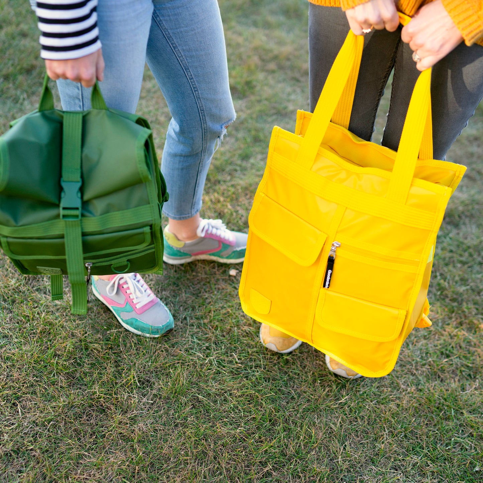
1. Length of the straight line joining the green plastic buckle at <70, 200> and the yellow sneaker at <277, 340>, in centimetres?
66.8 centimetres
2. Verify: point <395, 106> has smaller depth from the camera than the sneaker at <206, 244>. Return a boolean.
true
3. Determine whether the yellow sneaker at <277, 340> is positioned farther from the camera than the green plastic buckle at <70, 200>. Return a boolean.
true
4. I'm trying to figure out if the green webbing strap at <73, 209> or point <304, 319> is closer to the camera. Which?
the green webbing strap at <73, 209>
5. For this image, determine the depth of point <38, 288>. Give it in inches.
68.7 inches
